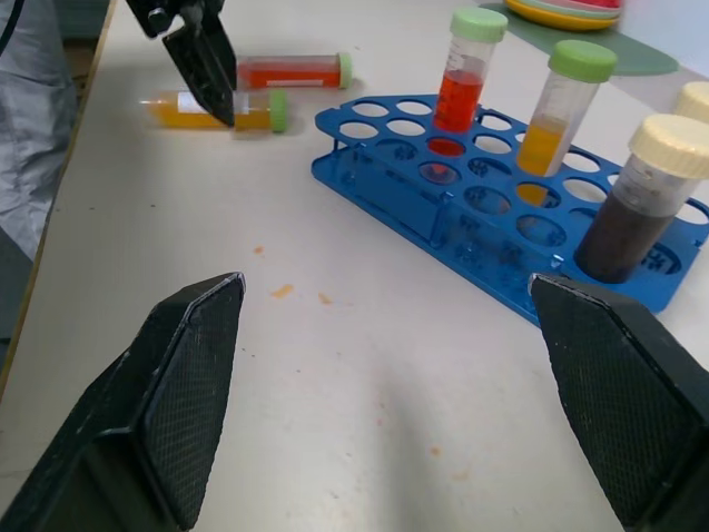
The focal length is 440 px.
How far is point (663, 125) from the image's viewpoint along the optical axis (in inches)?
7.32

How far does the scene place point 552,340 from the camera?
0.092 m

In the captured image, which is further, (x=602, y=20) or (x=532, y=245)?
(x=602, y=20)

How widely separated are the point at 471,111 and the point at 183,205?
8.22 inches

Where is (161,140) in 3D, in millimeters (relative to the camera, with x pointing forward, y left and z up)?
(337, 149, 97)

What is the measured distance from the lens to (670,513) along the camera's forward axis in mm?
62

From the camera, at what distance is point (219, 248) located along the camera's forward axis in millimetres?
260

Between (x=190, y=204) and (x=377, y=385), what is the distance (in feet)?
0.567

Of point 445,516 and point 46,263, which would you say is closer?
point 445,516

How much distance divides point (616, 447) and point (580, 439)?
0.010 m

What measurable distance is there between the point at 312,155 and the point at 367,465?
242mm

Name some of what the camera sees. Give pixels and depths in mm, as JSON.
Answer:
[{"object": "green cap", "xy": [345, 70], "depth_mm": 435}]

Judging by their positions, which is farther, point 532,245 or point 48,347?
point 532,245

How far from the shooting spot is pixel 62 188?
0.286 meters

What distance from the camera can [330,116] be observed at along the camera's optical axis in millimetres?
312

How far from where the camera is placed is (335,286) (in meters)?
0.250

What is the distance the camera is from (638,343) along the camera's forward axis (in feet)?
0.222

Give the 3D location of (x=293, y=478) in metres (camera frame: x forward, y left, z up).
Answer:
(0.172, 0.024, -0.083)
